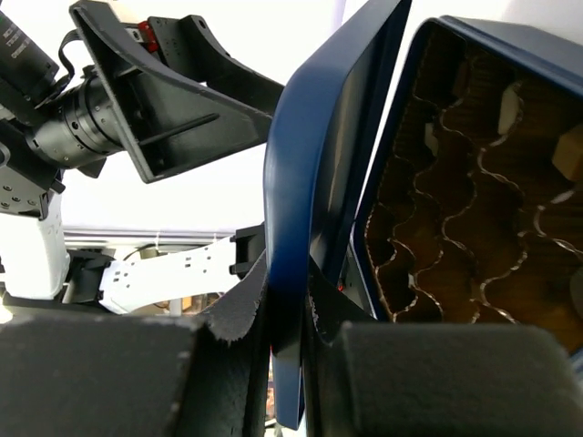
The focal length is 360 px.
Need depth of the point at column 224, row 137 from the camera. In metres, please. Close to 0.205 metres.
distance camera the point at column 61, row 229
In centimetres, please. 40.0 centimetres, roughly.
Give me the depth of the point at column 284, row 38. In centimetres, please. 59.4 centimetres.
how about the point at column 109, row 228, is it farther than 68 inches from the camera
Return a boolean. False
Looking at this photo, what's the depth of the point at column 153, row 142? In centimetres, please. I'd say 21.0 centimetres.
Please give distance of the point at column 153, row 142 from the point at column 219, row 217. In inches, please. Close to 24.3 inches.
